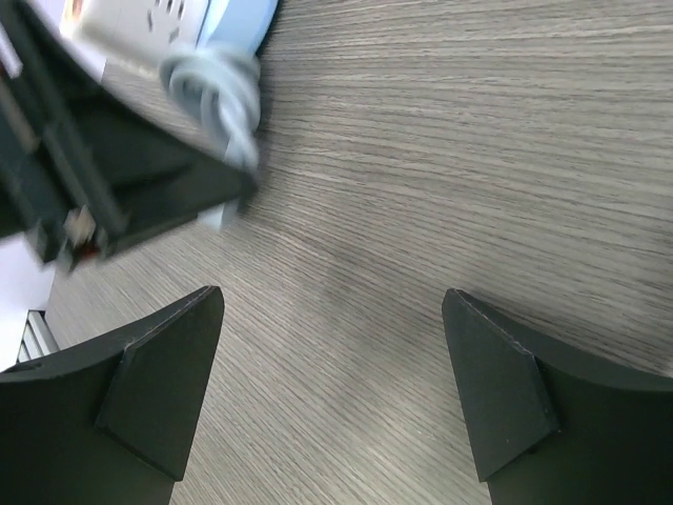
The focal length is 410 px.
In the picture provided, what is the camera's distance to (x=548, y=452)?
7.7 centimetres

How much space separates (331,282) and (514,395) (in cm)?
11.1

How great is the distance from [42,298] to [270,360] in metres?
0.480

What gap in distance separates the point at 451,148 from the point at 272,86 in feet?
0.429

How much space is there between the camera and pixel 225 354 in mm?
241

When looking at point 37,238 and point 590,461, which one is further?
point 37,238

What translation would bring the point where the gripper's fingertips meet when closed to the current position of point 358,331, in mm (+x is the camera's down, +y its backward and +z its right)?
(17, -30, 11)

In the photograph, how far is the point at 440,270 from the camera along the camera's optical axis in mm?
157

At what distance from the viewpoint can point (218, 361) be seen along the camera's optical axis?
0.245m

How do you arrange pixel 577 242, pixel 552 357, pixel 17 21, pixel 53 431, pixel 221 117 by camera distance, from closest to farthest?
pixel 53 431 < pixel 552 357 < pixel 577 242 < pixel 17 21 < pixel 221 117

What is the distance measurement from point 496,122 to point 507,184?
24 mm

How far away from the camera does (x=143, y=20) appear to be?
0.791 ft

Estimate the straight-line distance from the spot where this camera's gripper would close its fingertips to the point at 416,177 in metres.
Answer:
0.063

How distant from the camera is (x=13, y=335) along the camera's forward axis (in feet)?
1.739

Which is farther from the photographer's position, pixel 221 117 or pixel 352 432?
pixel 221 117

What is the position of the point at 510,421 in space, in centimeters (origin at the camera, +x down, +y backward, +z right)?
(3.9, -9.3, 3.9)

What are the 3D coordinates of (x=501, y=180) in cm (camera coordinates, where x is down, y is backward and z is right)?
(-2.5, -14.5, 5.8)

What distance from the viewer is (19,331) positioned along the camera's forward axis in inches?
21.02

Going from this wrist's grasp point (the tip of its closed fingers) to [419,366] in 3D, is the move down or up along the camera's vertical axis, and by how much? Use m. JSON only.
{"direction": "down", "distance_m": 0.026}

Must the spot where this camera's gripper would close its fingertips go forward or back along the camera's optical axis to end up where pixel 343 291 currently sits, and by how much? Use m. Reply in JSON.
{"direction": "forward", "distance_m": 0.038}

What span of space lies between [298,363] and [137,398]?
4.62 inches

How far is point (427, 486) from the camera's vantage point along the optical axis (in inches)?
5.88

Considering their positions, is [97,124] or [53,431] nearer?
[53,431]

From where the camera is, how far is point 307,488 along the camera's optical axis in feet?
0.613

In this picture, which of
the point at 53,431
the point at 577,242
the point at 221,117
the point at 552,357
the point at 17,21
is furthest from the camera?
the point at 221,117

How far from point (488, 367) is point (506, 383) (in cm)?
1.1

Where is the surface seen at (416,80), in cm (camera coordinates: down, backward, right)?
(-7.3, -17.5, 3.4)
